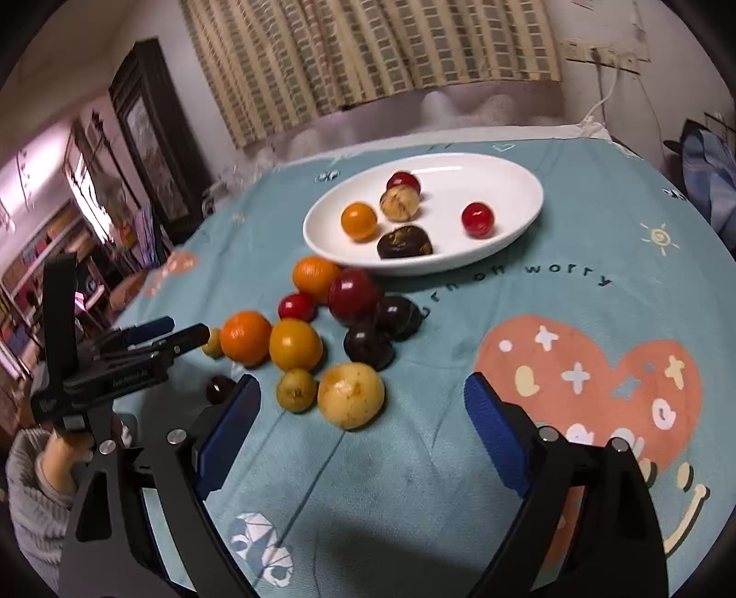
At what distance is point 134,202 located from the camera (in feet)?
5.154

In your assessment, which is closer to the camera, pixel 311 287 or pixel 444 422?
pixel 444 422

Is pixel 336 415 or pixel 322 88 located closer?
pixel 336 415

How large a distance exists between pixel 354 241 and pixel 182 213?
1710mm

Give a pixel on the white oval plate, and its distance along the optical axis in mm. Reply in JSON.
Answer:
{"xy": [515, 184], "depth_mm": 260}

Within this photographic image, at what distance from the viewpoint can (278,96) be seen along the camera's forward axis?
3.220ft

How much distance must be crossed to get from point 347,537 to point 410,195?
0.289m

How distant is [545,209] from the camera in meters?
0.236

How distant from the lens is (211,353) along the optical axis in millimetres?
231

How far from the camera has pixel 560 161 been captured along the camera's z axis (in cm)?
29.4

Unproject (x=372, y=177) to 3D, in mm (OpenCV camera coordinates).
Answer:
(11, -171, 367)

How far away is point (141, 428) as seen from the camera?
193mm

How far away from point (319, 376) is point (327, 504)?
8.8 centimetres

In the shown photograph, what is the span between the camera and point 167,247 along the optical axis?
1715 mm

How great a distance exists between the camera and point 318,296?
22.5 centimetres

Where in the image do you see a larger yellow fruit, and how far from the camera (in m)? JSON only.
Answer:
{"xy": [351, 394], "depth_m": 0.139}

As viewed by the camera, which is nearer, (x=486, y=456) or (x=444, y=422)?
(x=486, y=456)

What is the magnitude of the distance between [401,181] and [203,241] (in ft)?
1.318

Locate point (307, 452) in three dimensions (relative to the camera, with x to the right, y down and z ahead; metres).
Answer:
(-0.034, 0.089, 0.146)
